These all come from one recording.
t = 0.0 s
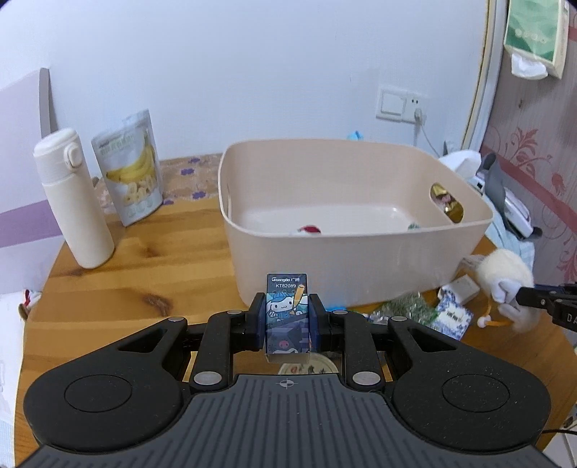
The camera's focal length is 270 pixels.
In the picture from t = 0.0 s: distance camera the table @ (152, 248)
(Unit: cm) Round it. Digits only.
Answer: 34
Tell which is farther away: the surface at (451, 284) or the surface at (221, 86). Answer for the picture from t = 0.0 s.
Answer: surface at (221, 86)
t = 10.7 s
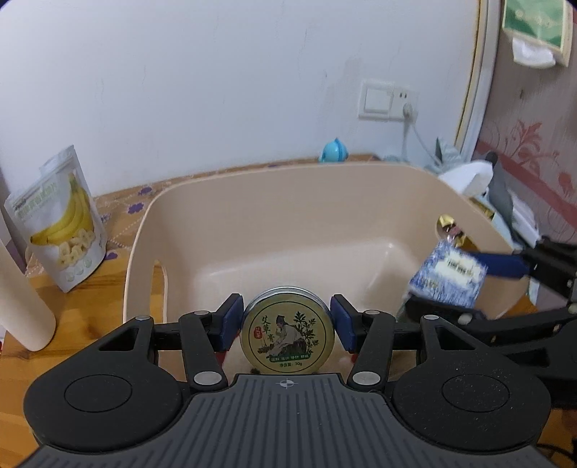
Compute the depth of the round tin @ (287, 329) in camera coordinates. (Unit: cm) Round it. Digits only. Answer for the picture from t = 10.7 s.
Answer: 13
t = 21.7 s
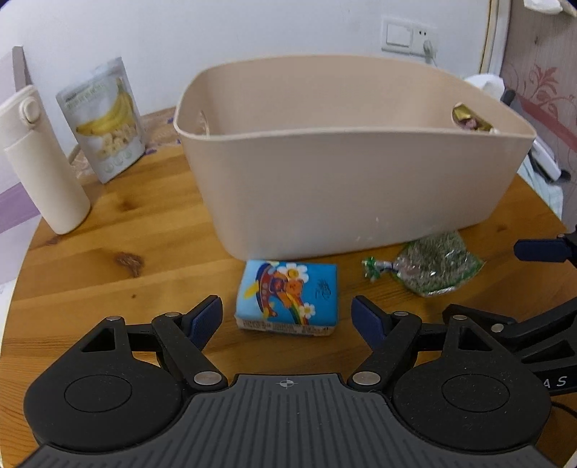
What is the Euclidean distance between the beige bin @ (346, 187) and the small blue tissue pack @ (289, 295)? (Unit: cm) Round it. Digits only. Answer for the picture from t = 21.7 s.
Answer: 8
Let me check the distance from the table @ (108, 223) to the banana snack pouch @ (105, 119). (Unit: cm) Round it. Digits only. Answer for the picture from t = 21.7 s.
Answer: 15
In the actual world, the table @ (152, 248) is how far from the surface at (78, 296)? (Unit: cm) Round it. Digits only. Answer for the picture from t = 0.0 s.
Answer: 12
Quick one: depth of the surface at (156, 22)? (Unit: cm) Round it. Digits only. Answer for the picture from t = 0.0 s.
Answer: 36
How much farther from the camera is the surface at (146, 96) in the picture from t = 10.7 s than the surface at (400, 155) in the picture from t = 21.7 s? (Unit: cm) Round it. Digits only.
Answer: 24
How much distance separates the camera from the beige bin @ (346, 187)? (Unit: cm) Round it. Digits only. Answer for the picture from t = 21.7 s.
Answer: 15
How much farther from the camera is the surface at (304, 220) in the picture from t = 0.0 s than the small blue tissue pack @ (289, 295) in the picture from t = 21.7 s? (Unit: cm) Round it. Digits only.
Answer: 22
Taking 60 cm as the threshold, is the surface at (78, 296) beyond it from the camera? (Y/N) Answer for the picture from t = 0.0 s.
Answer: N.
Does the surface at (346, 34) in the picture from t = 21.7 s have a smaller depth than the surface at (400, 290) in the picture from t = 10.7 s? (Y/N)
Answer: N.
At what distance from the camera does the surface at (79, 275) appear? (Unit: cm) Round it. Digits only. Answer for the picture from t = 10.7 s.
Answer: 27
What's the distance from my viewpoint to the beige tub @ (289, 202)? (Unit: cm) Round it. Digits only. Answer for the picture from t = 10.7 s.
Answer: 28
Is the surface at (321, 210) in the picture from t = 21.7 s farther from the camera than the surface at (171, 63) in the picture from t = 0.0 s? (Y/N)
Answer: N.
